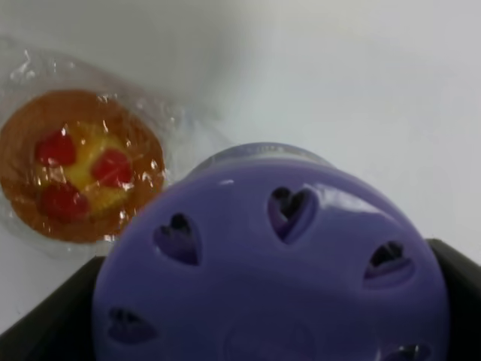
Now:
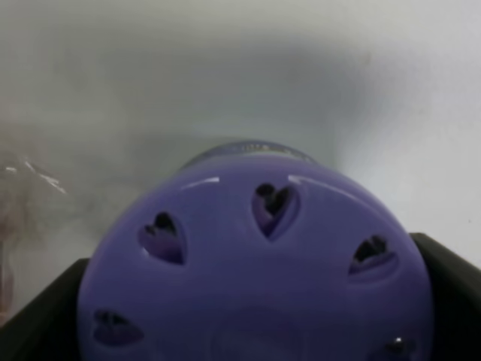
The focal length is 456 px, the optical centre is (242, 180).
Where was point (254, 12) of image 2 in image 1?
[307, 68]
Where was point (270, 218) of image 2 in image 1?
moved
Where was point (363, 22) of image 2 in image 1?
[367, 84]
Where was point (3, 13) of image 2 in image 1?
[158, 45]
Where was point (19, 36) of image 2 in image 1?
[165, 61]
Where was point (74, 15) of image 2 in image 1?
[201, 54]
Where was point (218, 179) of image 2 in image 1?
moved
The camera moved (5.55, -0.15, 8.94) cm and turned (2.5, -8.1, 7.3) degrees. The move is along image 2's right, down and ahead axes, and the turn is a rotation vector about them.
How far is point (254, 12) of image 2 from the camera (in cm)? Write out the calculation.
Same point in image 1: (307, 68)
Lens distortion: small
Without the rotation = (307, 68) rotated by (-2.5, 8.1, -7.3) degrees = (359, 74)
Shift in x = 359 - 254 = 105 px
Pixels from centre = 359 - 242 = 117 px
Depth = (focal length * move right - pixels from centre * move ahead) / shift = (456 * 5.55 - 117 * 8.94) / 105 = (2530.8 - 1045.98) / 105 = 1484.82 / 105 = 14.1 cm
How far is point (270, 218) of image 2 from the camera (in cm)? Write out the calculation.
Same point in image 1: it moved, so can't triangulate
Depth: about 8.6 cm
